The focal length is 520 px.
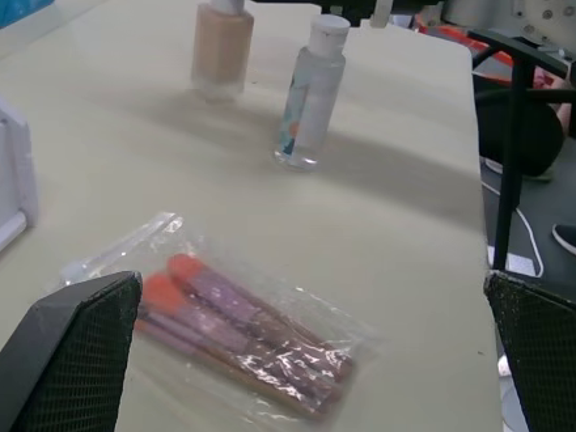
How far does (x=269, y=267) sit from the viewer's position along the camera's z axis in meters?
0.287

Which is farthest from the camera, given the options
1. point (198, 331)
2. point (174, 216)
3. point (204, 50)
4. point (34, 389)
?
point (204, 50)

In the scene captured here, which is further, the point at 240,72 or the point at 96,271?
the point at 240,72

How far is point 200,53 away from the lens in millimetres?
399

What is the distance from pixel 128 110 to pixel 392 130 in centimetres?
21.3

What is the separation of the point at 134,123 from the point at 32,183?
125mm

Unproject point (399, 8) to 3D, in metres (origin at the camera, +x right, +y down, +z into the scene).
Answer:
(0.074, -0.139, 0.352)

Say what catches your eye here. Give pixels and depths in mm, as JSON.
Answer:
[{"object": "beige bottle", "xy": [220, 45], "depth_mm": 390}]

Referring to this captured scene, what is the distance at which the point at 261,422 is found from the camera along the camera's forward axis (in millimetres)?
217

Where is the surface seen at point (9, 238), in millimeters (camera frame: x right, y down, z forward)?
(-142, 12, 256)

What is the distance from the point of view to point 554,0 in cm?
32.8

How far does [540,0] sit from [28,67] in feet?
1.209

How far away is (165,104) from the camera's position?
400mm

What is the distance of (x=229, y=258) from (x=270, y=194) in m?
0.069

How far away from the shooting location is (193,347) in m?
0.237

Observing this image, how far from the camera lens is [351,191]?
360 millimetres

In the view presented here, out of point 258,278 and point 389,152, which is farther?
point 389,152

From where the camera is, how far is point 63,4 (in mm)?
501
